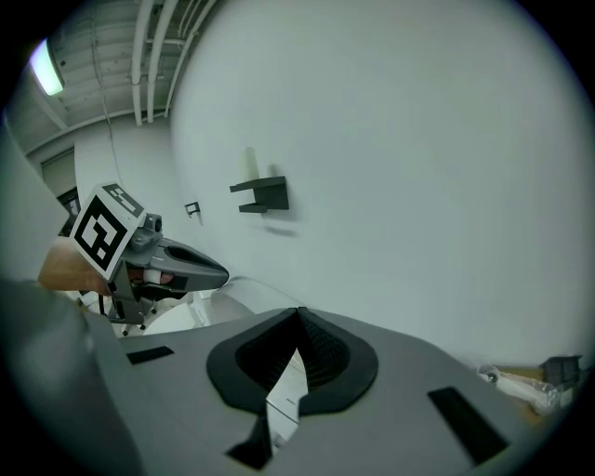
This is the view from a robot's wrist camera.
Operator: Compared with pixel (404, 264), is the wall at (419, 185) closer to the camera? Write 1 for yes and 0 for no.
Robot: 1
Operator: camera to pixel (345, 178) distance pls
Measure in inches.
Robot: approx. 10.6 in
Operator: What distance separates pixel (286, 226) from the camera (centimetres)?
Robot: approx. 43.8 cm
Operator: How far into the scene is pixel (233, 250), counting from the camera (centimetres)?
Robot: approx. 82.7 cm
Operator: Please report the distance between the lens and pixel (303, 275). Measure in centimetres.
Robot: approx. 47.3 cm
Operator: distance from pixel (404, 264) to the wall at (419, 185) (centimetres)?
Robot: approx. 15.8 cm
